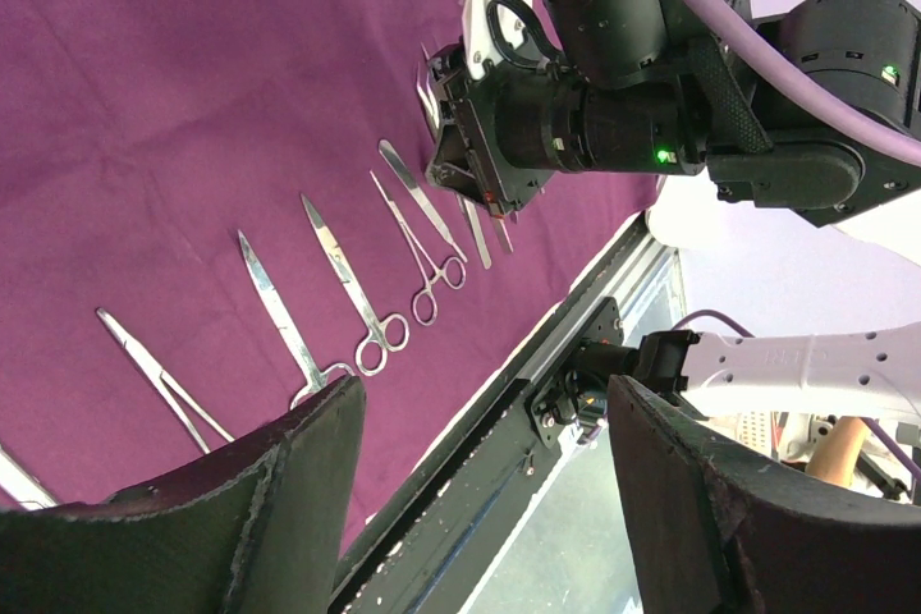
Should you shift left or right to be lined up with the instrument @ (374,325)?
Answer:
Left
How far should I advance the hand so its fingertips are level with the instrument @ (374,325)? Give it in cm.
Answer:
16.3cm
